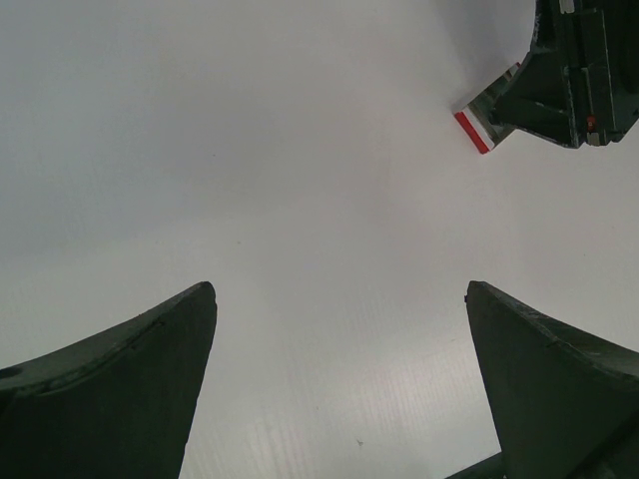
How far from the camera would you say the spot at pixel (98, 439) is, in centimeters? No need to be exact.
8 cm

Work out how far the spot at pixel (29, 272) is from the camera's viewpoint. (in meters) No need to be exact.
0.26 m

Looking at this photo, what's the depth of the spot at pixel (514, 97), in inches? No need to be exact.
11 in

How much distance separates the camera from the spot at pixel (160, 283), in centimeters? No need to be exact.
27 cm

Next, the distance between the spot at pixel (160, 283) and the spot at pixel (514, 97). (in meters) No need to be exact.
0.26 m

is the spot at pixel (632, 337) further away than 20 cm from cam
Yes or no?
yes

